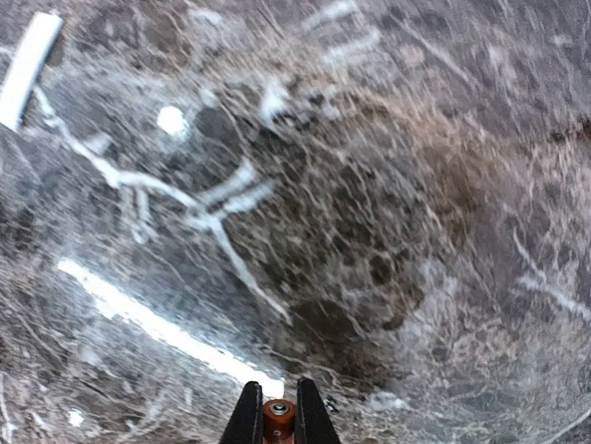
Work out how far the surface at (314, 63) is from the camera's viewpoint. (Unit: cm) Approximately 11.3cm.
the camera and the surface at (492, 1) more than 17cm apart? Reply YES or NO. NO.
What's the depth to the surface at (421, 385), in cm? Approximately 11.6cm.
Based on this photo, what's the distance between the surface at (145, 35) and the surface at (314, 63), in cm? Approximately 7.2cm.
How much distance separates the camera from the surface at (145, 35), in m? Approximately 0.118m.
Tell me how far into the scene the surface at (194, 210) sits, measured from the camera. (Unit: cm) Approximately 12.0cm.
